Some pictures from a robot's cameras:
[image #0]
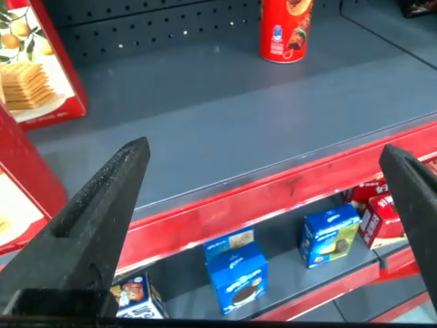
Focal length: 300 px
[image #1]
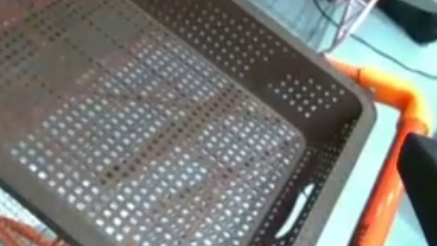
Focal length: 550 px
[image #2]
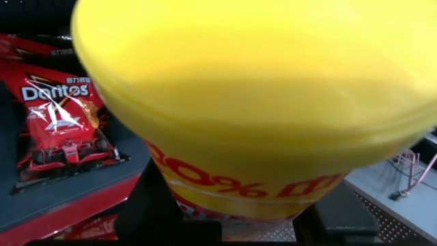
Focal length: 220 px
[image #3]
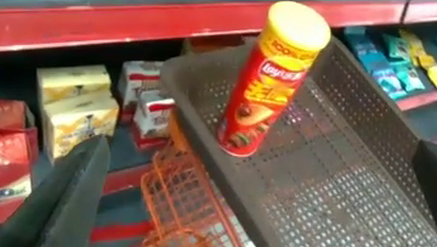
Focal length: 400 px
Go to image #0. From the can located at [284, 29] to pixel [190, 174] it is 227 millimeters.
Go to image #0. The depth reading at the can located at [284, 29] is 369 millimeters.
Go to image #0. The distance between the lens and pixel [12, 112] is 320 millimeters.
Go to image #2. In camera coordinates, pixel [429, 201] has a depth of 1684 millimeters.
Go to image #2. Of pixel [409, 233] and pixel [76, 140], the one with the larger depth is pixel [409, 233].
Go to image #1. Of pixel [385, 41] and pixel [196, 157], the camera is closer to pixel [196, 157].
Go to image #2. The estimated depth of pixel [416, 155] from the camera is 1894 millimeters.
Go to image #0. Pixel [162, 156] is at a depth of 293 millimeters.
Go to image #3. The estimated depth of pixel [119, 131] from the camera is 844 millimeters.
